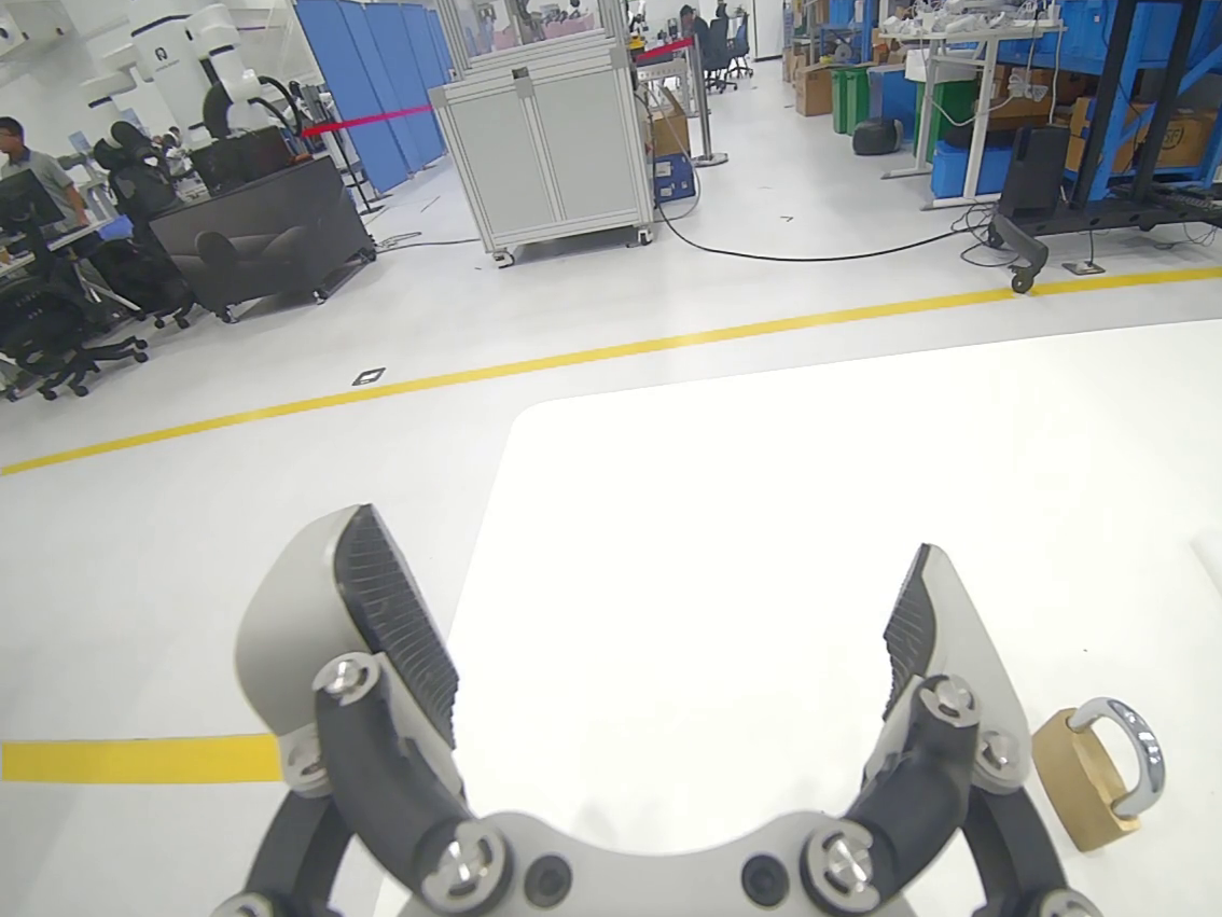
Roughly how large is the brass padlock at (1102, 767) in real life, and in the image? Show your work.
True size: about 4.3 cm
Edge pixels: (1074, 710), (1134, 830)
Apparent size = sqrt((1134 - 1074)^2 + (830 - 710)^2) = 134 px
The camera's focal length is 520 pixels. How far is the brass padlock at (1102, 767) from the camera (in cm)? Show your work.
Depth = focal length * true size / apparent size = 520 * 4.3 / 134 = 16.7 cm
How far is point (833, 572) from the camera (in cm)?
29.1
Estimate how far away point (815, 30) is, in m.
4.676
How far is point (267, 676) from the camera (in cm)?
8.3
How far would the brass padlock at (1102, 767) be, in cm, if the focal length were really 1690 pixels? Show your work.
Depth = focal length * true size / apparent size = 1690 * 4.3 / 134 = 54.2 cm
